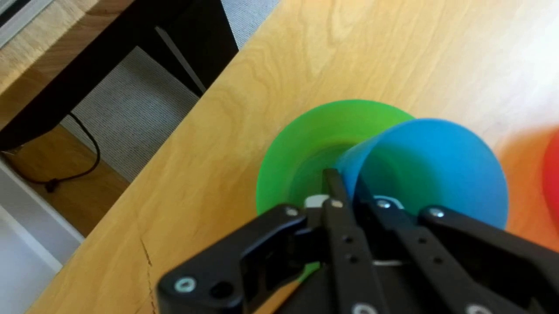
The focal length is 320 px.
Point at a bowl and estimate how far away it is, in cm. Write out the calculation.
Location: (279, 161)
Endpoints: (255, 199), (375, 101)
Size in the image = √((375 − 255)² + (199 − 101)²) = 155 px
Real size ≈ 9.4 cm
Depth = focal length × real size / size in the image = 320 × 9.4 / 155 = 19.4 cm
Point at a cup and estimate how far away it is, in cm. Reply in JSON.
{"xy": [463, 170], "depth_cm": 17.1}
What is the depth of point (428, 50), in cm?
25.3
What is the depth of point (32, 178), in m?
1.09
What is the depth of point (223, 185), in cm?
24.3
